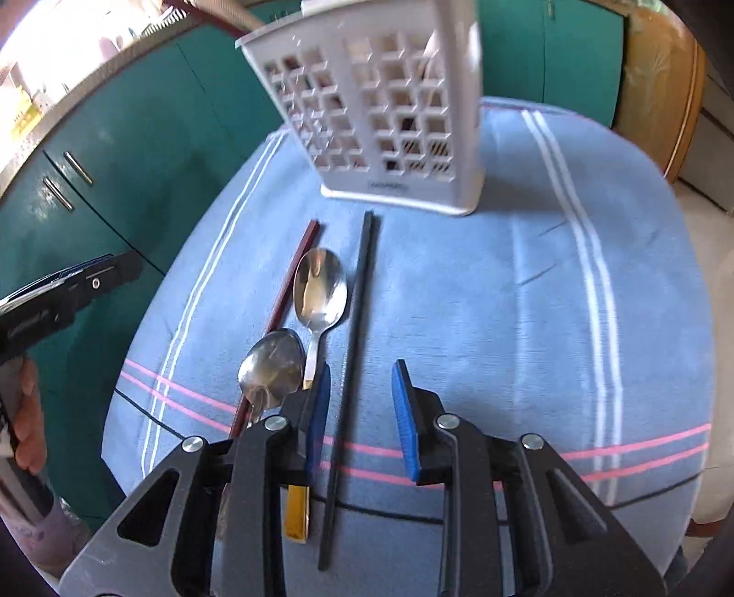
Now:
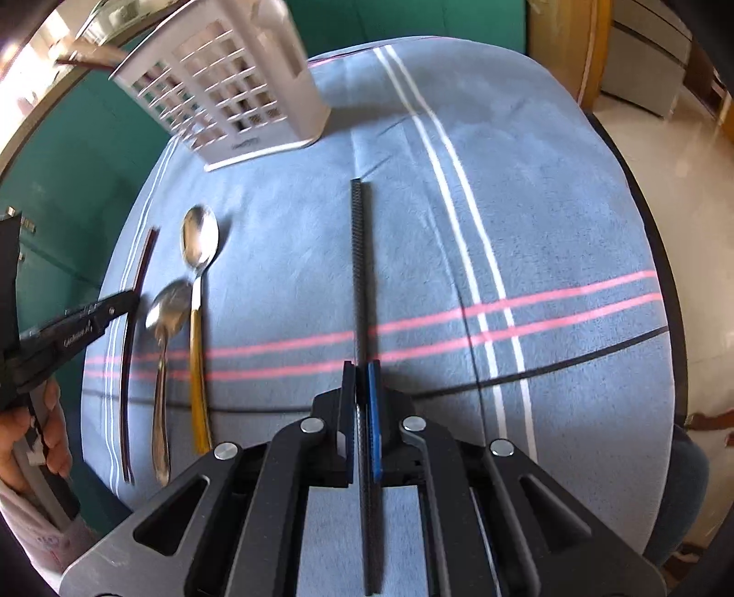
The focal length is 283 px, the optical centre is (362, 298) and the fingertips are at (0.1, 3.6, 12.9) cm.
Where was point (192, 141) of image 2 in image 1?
[315, 154]
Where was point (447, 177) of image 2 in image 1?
[599, 309]
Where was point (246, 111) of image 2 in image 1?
[409, 153]
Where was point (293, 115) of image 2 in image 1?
[460, 177]
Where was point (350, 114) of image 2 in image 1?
[503, 190]
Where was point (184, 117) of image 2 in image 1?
[322, 128]
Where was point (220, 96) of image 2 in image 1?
[385, 123]
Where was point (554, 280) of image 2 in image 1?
[652, 430]
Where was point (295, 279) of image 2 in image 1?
[444, 389]
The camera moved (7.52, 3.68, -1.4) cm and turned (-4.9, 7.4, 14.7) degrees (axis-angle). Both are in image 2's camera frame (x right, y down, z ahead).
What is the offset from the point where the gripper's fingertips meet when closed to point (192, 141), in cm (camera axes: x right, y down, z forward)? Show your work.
In image 1: (315, 154)
Lens distortion: too large to triangulate
Depth by eye: about 20.4 cm
Right of the camera: about -16.4 cm
Down from the camera: about -15.1 cm
From the fingertips = (right, down, depth) - fingertips = (-16.4, -15.1, 20.4) - (0.1, 3.6, 12.9) = (-16.5, -18.7, 7.5) cm
Between the fingers? no
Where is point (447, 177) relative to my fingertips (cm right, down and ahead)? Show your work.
In image 1: (599, 309)
Lens distortion: too large to triangulate
Depth by eye: about 16.7 cm
Right of the camera: about 5.5 cm
Down from the camera: about -7.9 cm
From the fingertips = (right, down, depth) - fingertips = (5.5, -7.9, 16.7) - (0.1, 3.6, 12.9) = (5.4, -11.5, 3.8) cm
Between the fingers? no
